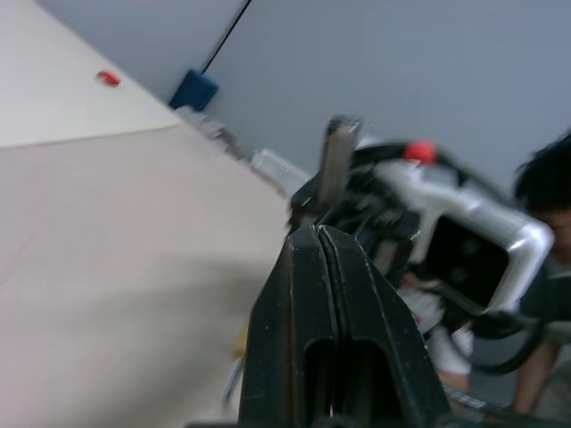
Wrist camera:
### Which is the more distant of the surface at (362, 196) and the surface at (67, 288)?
surface at (67, 288)

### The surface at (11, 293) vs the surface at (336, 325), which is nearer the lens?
surface at (336, 325)

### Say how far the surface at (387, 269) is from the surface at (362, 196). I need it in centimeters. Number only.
3.9

